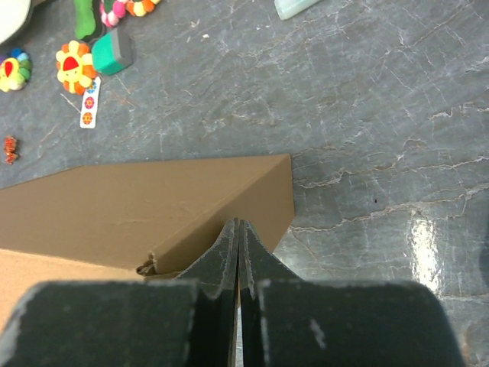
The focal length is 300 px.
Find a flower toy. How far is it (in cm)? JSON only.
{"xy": [77, 73], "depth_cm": 39.9}
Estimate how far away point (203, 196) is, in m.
0.173
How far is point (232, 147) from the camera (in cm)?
30.9
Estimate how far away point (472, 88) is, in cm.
22.4
